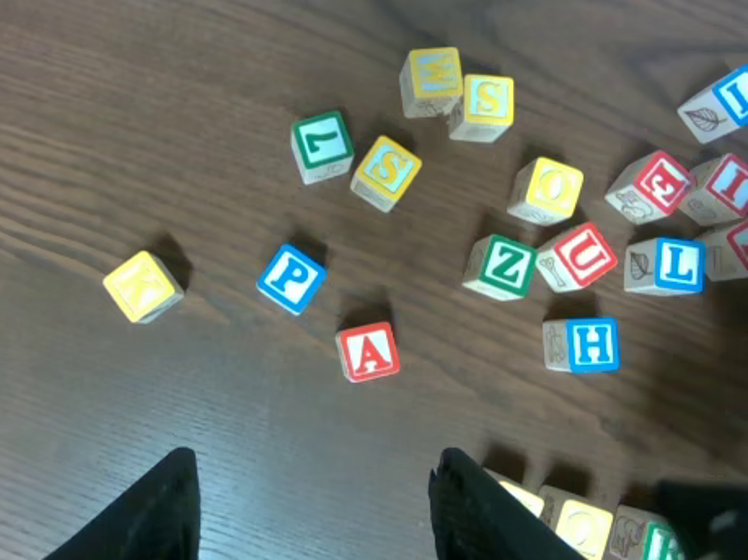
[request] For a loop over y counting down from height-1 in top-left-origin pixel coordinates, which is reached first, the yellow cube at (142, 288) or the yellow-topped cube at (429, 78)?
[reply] The yellow cube.
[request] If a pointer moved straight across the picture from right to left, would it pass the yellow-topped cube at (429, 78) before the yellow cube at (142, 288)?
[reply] Yes.
